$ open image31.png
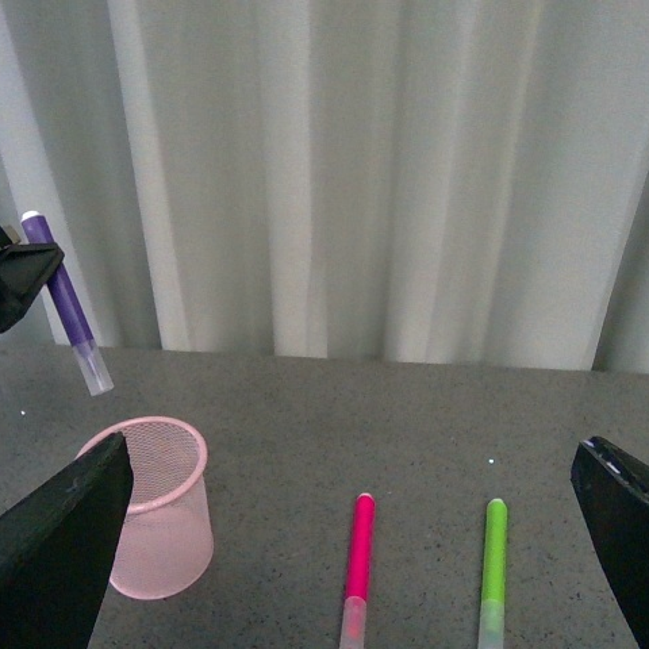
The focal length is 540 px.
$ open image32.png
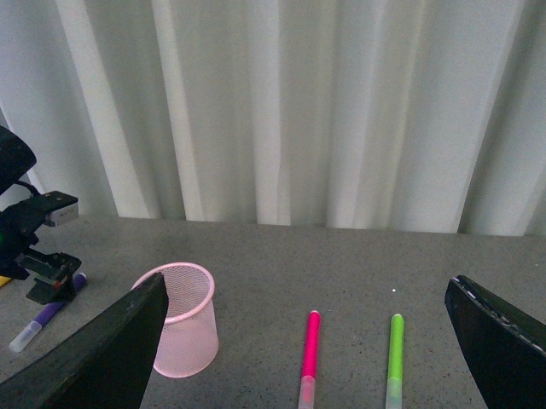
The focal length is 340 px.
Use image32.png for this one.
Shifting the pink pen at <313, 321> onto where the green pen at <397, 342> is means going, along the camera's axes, 0.10 meters to the right, 0.01 meters down and 0.03 meters back.
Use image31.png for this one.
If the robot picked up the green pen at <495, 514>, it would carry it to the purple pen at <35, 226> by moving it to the left in the frame.
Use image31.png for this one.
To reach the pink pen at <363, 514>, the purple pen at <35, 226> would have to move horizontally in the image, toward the right.
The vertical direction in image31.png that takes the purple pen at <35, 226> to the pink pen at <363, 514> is down.
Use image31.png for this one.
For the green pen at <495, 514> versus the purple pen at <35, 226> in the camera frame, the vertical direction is down.
